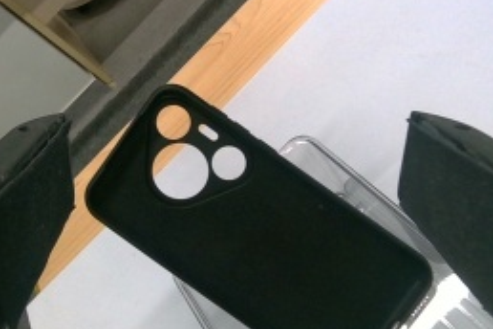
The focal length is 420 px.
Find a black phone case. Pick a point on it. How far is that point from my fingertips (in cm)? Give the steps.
Where the fingertips would meet: at (227, 137), depth ≈ 11.4 cm
Black phone case: at (266, 241), depth ≈ 20.9 cm
Ahead = object depth − fingertip depth = 20.9 − 11.4 = 9.5 cm
Right of the fingertips ≈ 2.8 cm
Down from the fingertips ≈ 5.9 cm
Total distance = √(ahead² + right² + down²) = √(9.5² + 2.8² + 5.9²) = 11.5 cm
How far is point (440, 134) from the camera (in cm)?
8.3
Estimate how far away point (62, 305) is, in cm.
33.6
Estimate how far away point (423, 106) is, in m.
0.260
